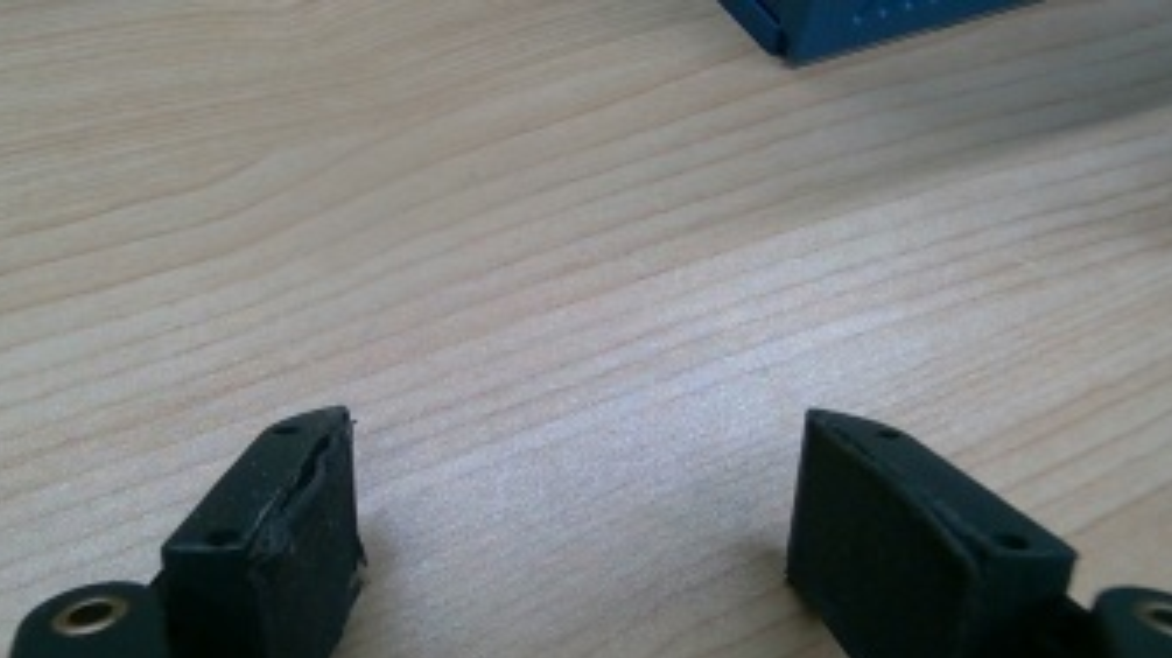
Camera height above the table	4 inches.
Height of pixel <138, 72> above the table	0 inches.
